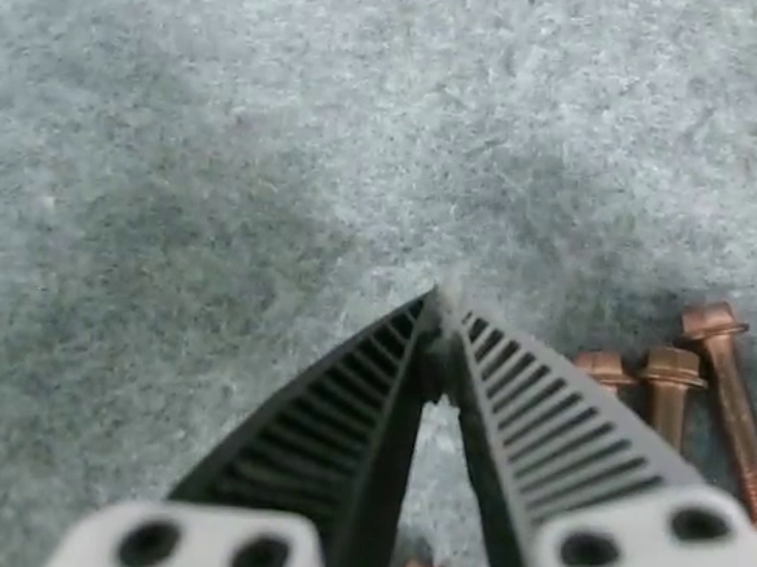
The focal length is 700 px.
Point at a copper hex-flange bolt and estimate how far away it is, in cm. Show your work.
Position in the image: (606, 365)
Edge pixels: (585, 351), (631, 385)
Size in the image = sqrt((631 - 585)^2 + (385 - 351)^2) = 57 px
Actual size ≈ 1.5 cm
Depth = focal length * actual size / size in the image = 700 * 1.5 / 57 = 18.4 cm
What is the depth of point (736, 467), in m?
0.191
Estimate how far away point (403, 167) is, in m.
0.225
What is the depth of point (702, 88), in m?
0.245
